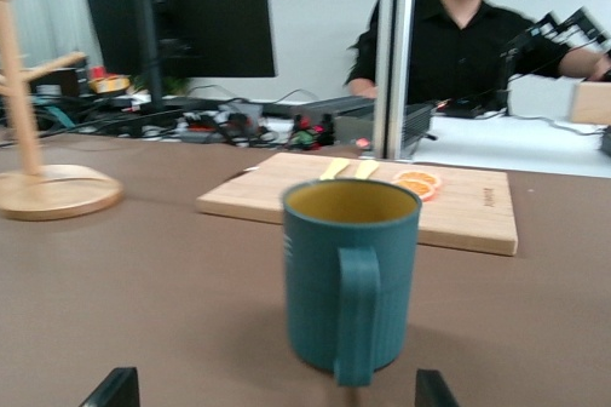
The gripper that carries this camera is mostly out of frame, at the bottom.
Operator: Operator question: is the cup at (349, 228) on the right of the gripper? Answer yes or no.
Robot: Yes.
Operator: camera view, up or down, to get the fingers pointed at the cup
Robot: In the picture, up.
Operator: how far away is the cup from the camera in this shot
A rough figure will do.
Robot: Approximately 24 centimetres.
